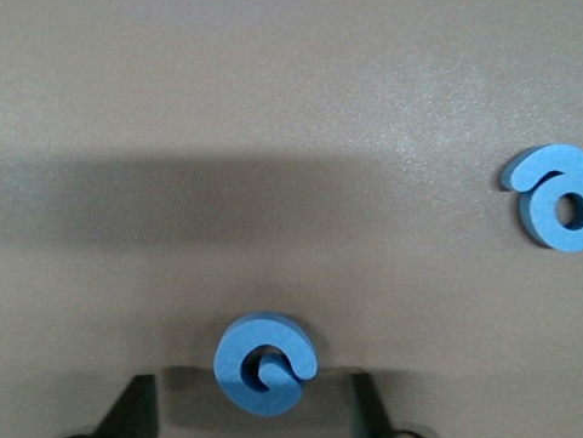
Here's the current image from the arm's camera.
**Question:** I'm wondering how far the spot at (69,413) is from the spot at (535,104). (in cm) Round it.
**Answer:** approximately 18 cm

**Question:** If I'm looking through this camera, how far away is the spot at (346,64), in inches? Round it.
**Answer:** approximately 6 in

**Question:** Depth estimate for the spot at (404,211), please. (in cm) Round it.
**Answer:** approximately 15 cm

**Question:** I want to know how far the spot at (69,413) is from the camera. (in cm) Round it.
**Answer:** approximately 16 cm

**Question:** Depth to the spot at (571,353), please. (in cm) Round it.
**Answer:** approximately 15 cm

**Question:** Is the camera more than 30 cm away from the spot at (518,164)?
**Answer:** no

